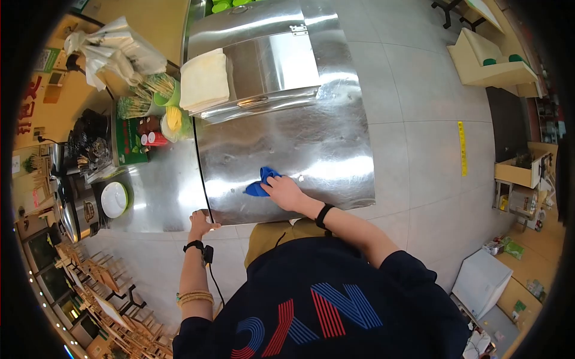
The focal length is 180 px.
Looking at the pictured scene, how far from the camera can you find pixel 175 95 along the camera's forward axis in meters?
0.504

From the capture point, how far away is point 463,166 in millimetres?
1368

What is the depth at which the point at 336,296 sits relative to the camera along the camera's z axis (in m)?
0.229

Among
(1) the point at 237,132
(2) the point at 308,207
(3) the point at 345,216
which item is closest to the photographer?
(3) the point at 345,216

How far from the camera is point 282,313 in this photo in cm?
23.3

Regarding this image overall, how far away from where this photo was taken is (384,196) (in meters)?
1.348

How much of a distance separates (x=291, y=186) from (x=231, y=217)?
0.288m

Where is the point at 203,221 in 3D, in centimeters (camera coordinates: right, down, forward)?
(-32.4, 14.9, 61.0)

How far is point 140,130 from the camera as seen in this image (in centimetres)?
53.8

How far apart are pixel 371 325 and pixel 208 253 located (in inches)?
20.27

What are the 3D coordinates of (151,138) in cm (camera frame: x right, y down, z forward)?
(-55.0, -16.4, 55.4)

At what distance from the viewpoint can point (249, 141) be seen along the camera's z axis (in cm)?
63.0

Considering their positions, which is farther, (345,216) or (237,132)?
(237,132)

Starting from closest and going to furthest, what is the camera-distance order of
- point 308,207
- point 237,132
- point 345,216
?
point 345,216, point 308,207, point 237,132

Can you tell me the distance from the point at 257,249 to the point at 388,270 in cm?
42.9

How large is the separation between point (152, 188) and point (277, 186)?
208.7 cm

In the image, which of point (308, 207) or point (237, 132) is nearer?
point (308, 207)

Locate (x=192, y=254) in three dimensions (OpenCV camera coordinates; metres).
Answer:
(-0.281, 0.211, 0.438)

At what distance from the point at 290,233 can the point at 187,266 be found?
339 mm

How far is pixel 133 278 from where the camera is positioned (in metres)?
1.740

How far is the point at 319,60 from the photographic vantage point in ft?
1.861

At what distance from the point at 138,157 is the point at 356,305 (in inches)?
35.45
